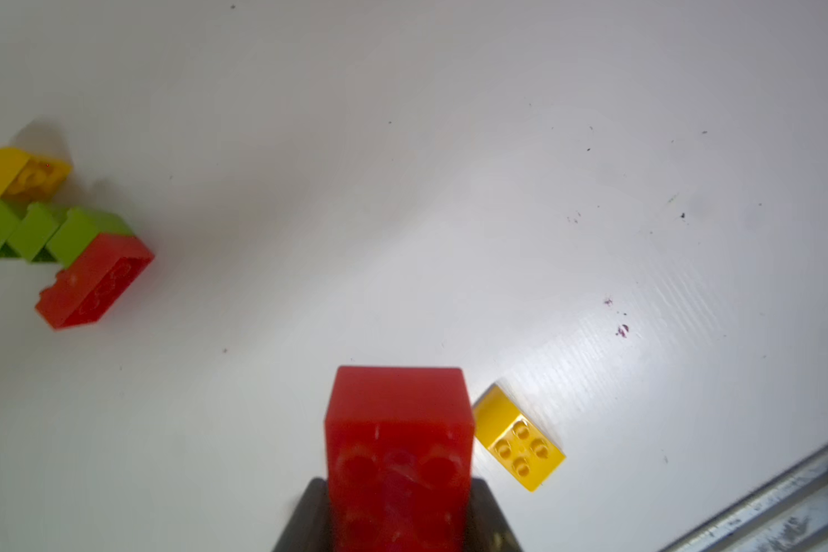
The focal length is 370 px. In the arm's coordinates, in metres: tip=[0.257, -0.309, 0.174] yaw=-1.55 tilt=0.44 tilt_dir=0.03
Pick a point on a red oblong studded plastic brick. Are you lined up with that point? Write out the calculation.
Red oblong studded plastic brick: pixel (398, 418)
Where the gripper would land: (398, 498)
Gap right in the image ≈ 0.000 m
Gap up in the image ≈ 0.026 m
Image right, in the arm's axes = (cos(yaw), sin(yaw)) = (cos(-1.55), sin(-1.55)) = (0.021, -1.000)
Image up, in the arm's axes = (-sin(yaw), cos(yaw)) = (1.000, 0.021)
Move = gap right * image right + gap up * image up = 0.000 * (0.021, -1.000) + 0.026 * (1.000, 0.021) = (0.026, 0.001) m
Goal = tip + move = (0.257, -0.309) + (0.026, 0.001) = (0.283, -0.308) m
Length of the move = sqrt(0.026^2 + 0.001^2) = 0.026 m
Lined up (within 0.02 m)? 0.026 >= 0.02, so no
